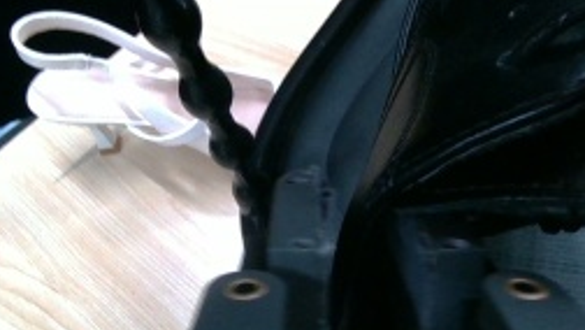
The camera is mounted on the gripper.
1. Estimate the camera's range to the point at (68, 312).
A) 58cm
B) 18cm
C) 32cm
C
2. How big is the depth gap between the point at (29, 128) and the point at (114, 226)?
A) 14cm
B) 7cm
B
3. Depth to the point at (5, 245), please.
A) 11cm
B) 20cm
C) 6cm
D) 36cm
D
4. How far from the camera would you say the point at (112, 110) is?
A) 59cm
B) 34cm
B
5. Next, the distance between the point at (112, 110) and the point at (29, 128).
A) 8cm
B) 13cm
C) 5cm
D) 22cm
B
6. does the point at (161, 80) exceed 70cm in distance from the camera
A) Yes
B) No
B
